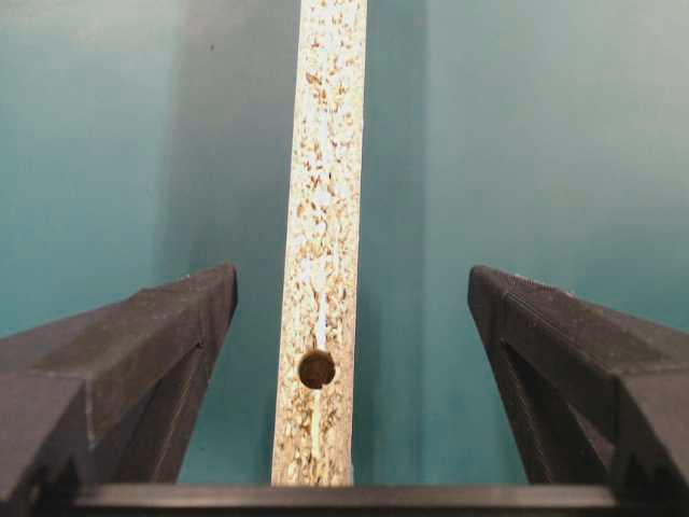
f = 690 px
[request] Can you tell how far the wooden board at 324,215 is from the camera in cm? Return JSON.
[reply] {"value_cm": 14.1}
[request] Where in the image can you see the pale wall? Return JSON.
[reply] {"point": null}
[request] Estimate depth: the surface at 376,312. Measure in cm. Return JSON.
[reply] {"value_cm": 18.8}
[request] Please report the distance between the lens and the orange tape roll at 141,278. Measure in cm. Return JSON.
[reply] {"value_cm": null}
